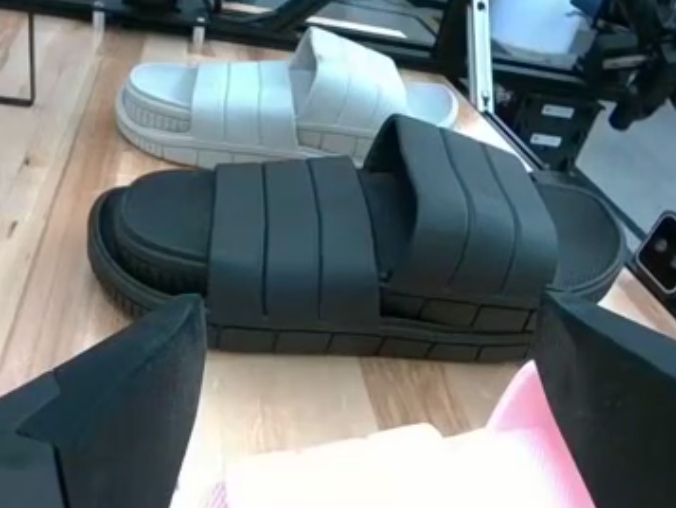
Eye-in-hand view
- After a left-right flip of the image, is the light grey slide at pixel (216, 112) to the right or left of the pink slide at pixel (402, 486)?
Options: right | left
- right
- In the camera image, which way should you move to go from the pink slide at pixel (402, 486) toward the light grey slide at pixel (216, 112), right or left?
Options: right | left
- left
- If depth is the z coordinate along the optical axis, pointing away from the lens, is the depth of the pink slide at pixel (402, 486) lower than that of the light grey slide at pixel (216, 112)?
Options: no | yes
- yes
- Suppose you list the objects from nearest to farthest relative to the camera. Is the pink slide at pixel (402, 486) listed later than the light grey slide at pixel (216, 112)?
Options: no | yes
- no
